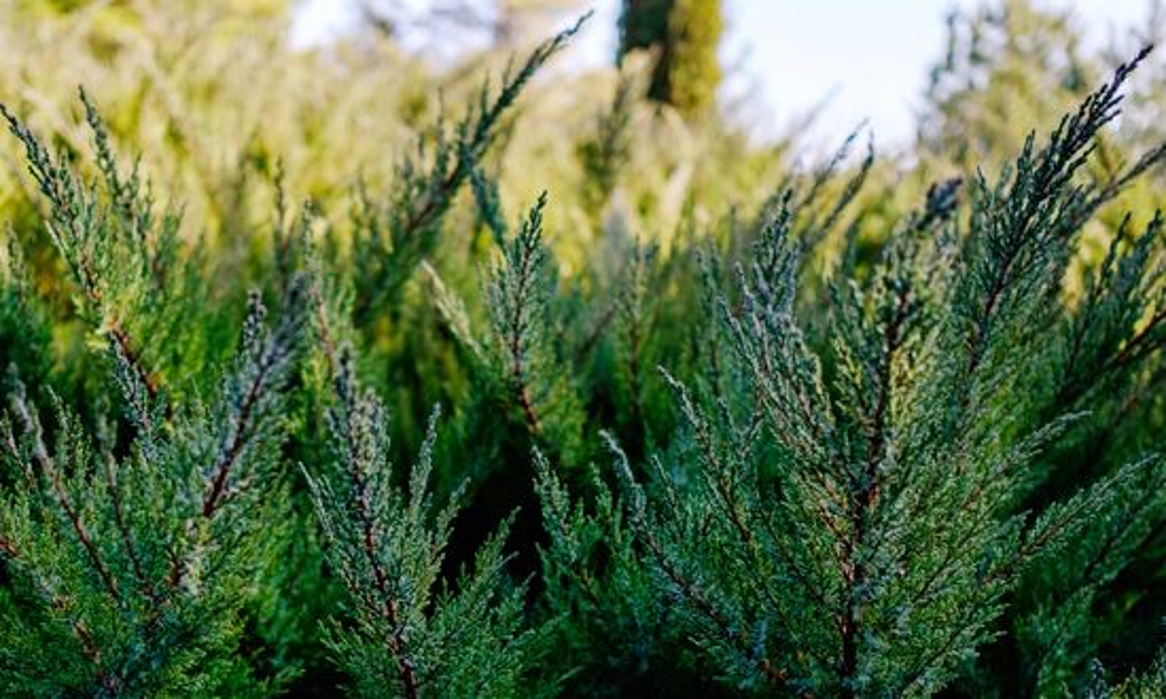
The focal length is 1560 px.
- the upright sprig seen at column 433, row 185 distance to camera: 1.2 m
